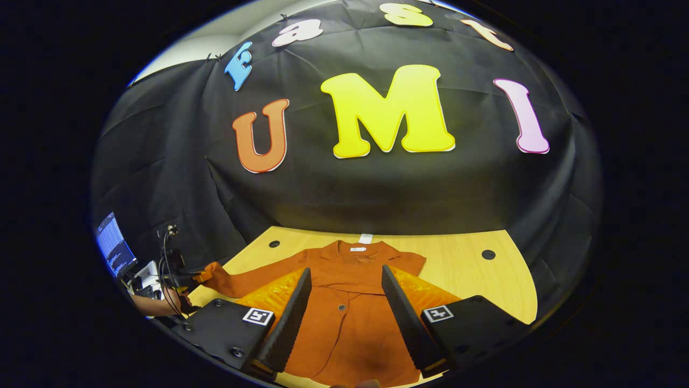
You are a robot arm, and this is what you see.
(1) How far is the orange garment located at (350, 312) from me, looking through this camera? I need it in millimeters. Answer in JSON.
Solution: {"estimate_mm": 337}
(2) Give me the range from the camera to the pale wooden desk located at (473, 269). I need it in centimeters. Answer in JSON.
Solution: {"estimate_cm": 38.0}
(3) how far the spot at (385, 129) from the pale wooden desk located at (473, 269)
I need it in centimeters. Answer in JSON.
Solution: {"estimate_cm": 55.3}
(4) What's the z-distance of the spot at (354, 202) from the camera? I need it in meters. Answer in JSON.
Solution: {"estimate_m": 0.589}
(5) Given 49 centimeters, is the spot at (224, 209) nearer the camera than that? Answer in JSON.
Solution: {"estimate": false}
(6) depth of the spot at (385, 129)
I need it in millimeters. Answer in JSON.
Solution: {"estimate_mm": 440}
